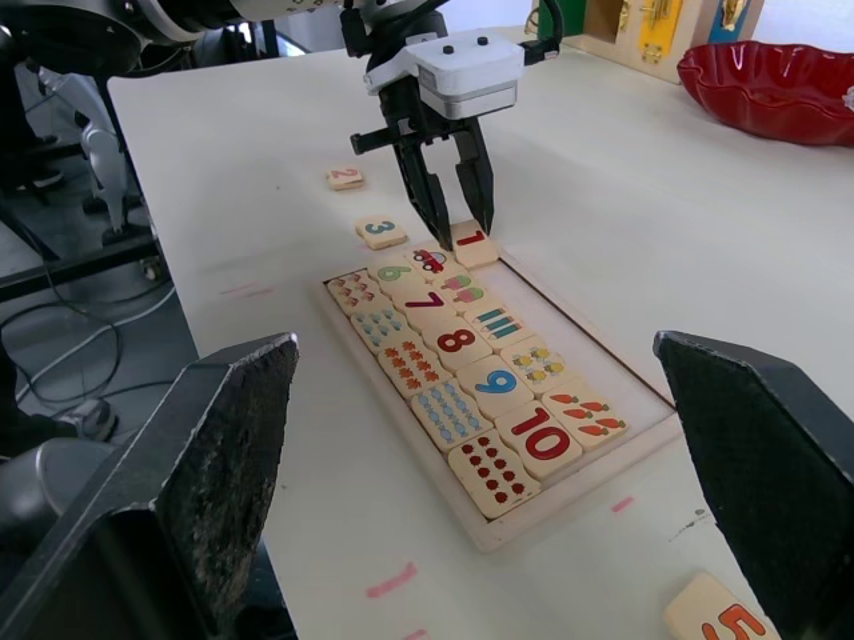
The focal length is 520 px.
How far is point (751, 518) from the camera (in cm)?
7.4
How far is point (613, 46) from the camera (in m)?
0.703
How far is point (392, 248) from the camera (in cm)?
36.0
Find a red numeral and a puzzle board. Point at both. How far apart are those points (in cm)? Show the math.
Red numeral: at (449, 343), depth ≈ 28.1 cm
Puzzle board: at (541, 490), depth ≈ 21.6 cm
Offset across the image ≈ 6.8 cm
Depth offset = 28.1 − 21.6 = 6.5 cm
Straight-line distance = √(offset across the image² + depth offset²) = √(6.8² + 6.5²) = 9.4 cm
